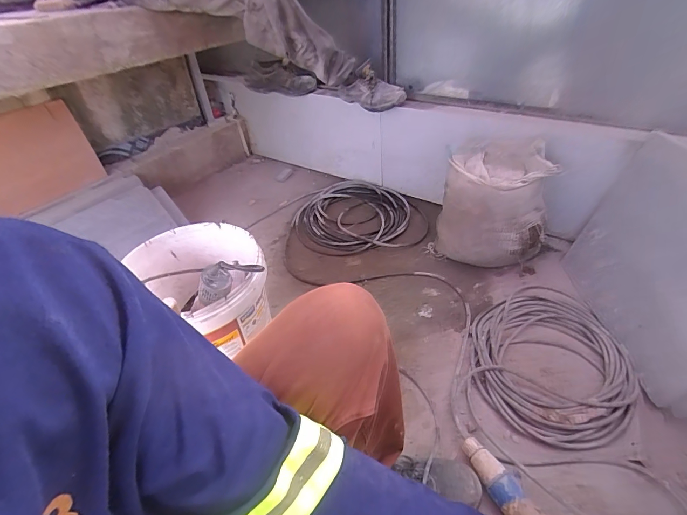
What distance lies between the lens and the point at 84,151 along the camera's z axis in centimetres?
132.7

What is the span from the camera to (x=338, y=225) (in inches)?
52.24

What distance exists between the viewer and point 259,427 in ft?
0.880

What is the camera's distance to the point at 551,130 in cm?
101.7

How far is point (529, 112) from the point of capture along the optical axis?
1.118 m

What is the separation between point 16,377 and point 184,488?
0.119 meters

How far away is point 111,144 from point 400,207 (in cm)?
118.2

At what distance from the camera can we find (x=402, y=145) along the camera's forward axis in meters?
1.363

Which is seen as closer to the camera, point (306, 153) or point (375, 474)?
point (375, 474)

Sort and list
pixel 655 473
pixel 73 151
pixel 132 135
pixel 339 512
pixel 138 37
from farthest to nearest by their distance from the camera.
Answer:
pixel 132 135
pixel 73 151
pixel 138 37
pixel 655 473
pixel 339 512

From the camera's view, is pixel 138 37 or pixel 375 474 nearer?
pixel 375 474

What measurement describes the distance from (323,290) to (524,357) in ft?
2.315

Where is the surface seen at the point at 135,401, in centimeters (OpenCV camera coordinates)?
(-11.6, 8.0, 20.1)

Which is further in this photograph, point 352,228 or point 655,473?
point 352,228

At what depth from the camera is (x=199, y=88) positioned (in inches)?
63.62

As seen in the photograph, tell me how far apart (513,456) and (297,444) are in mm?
624

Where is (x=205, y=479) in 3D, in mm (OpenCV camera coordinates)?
(-86, 139, 226)

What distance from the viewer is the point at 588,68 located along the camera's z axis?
103.6 centimetres

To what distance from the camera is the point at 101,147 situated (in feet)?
4.688

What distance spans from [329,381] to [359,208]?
3.745 ft

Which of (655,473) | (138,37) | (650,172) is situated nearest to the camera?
(655,473)

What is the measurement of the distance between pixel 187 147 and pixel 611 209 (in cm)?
163.1

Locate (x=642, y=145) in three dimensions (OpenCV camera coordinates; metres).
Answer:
(0.749, -0.280, 0.904)
